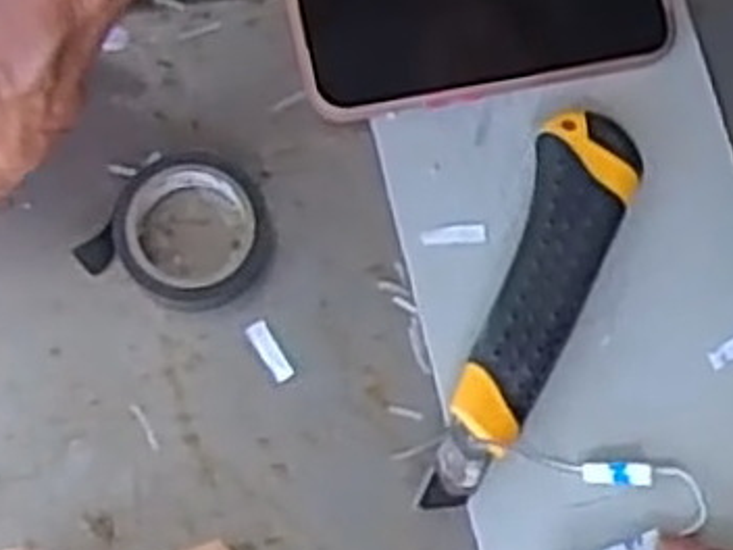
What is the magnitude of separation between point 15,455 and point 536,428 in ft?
0.645

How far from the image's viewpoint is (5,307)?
539 millimetres

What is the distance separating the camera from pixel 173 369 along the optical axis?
53.3 centimetres

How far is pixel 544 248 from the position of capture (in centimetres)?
52.1

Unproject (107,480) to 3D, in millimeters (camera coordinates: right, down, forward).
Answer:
(-98, 77, 525)

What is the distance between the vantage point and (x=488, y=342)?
51.4cm

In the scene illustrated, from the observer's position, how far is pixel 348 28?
1.776 feet

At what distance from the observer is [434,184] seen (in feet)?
1.800

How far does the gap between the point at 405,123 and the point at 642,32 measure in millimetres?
102

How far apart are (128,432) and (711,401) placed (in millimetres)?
224

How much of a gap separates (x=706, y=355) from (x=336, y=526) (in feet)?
0.516

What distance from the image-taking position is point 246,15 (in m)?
0.566

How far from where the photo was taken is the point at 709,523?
1.696 feet

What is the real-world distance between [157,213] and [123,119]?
1.64 inches

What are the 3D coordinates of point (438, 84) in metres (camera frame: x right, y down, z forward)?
(0.028, -0.074, 0.541)

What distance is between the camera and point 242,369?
1.748 feet

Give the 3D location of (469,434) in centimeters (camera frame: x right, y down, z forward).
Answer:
(3.8, 5.9, 51.3)

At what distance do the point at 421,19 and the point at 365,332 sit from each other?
0.410ft
